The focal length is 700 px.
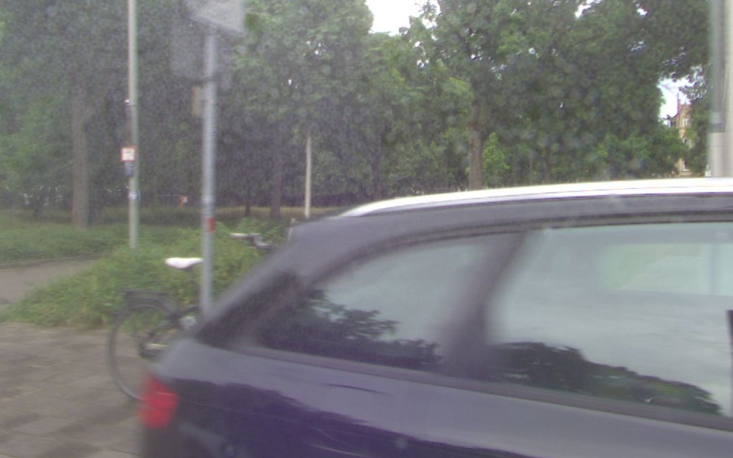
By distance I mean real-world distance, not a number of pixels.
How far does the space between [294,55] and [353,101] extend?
1.40 m

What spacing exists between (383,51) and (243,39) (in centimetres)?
746

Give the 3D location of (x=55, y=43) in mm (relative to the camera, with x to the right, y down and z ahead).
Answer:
(-8549, -4920, 18627)

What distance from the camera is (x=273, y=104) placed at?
1410cm

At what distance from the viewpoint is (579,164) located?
136 feet

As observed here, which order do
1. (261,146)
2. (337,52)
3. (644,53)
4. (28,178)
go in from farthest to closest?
1. (261,146)
2. (28,178)
3. (644,53)
4. (337,52)

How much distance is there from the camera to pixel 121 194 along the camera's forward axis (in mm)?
58950

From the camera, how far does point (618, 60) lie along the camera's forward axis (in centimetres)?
1872

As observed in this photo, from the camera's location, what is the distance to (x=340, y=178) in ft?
204

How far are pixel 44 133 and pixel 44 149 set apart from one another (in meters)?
1.60

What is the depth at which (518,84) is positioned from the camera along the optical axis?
19.7 m

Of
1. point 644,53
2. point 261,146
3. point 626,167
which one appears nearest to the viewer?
point 644,53

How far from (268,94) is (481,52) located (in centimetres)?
916

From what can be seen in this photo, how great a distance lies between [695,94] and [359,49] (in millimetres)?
70829

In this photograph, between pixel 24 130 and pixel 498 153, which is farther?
pixel 498 153

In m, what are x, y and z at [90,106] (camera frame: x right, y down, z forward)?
(-8.30, -3.54, 20.51)

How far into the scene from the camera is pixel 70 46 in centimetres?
1932

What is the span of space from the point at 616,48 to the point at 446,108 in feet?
67.1

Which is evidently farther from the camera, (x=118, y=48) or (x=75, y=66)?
(x=118, y=48)

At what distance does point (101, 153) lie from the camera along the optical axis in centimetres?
2621

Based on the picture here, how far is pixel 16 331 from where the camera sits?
782 centimetres

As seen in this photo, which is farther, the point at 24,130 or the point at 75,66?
the point at 24,130

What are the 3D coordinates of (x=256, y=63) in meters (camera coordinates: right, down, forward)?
(-2.07, -2.99, 12.87)
